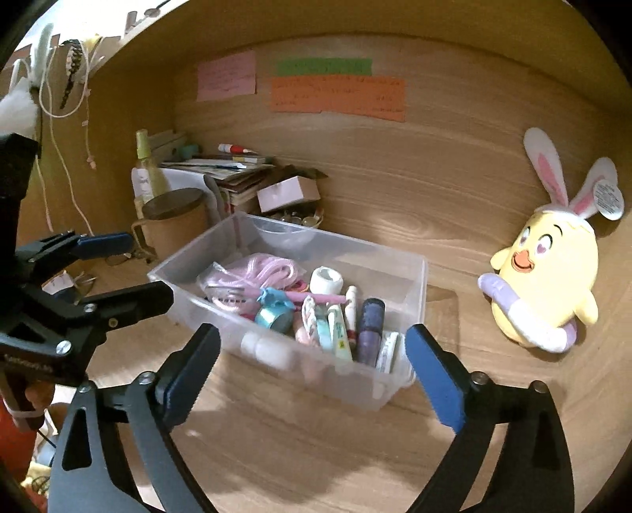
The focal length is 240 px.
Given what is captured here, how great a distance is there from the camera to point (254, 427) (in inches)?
6.74

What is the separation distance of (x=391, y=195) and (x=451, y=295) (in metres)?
0.17

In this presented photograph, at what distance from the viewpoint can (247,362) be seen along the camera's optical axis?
8.96 inches

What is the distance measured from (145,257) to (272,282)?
10.75 inches

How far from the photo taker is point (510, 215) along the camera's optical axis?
0.27 metres

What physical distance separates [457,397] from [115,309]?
0.14 m

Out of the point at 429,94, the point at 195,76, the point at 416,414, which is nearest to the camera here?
the point at 416,414

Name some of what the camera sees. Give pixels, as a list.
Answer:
- braided band (310, 316)
- pink pen (317, 298)

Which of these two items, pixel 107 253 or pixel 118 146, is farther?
pixel 118 146

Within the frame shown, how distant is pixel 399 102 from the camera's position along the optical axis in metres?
0.27

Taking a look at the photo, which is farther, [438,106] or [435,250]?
[435,250]

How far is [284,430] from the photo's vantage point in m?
0.17

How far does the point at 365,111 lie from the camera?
292 mm

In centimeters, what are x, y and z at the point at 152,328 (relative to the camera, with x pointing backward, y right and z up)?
(-25.0, -19.8, -8.3)

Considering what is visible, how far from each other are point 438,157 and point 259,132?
0.29m

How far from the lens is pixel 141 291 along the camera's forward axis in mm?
100

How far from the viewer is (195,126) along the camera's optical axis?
41.2 cm

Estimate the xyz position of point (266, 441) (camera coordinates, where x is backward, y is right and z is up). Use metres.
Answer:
(-0.162, -0.037, -0.150)
